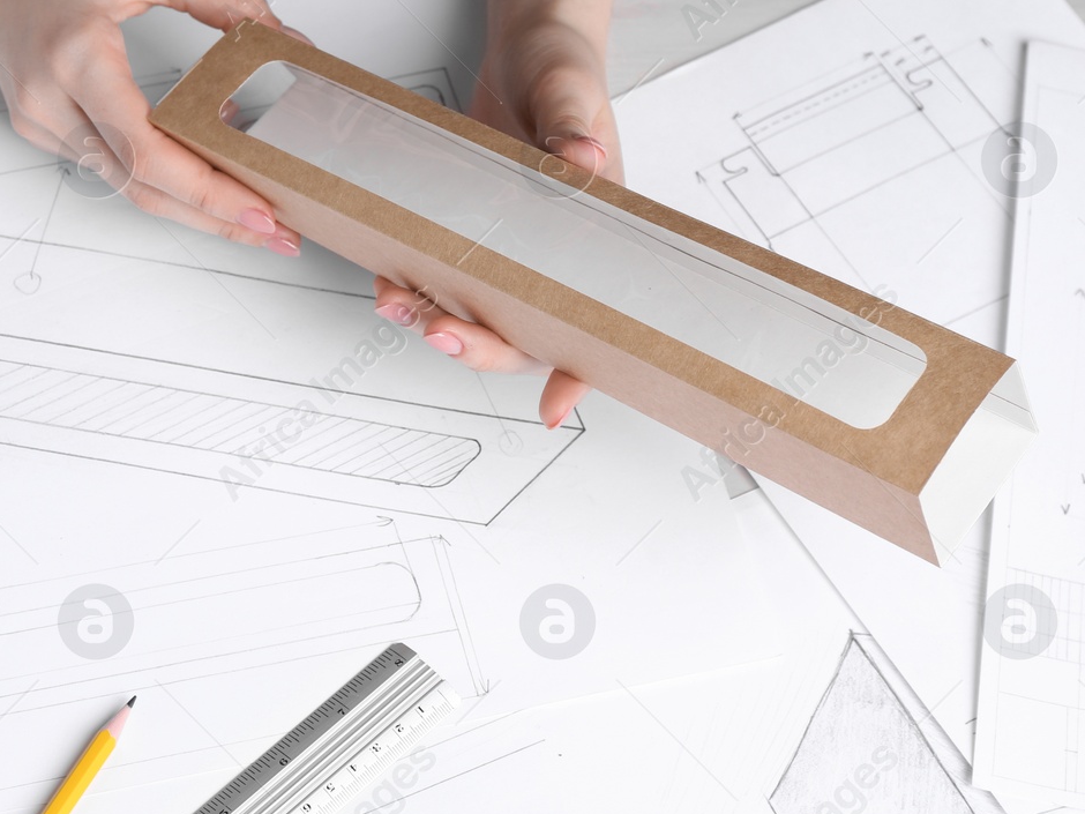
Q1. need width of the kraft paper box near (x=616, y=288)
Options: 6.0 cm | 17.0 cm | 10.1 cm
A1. 6.0 cm

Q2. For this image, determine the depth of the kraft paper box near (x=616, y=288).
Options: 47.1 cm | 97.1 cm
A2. 47.1 cm

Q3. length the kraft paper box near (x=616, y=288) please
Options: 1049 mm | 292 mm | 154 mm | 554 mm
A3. 292 mm

